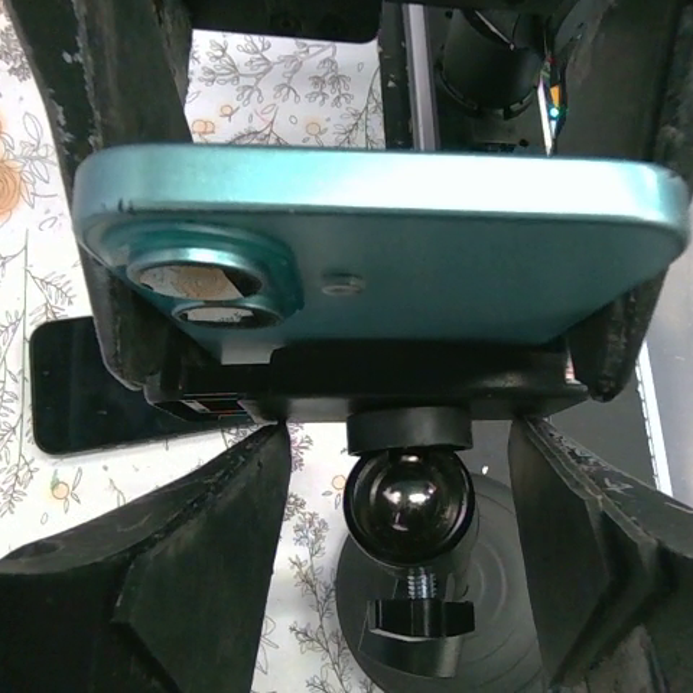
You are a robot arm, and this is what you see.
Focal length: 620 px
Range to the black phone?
12.4 inches.
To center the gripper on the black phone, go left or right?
Left.
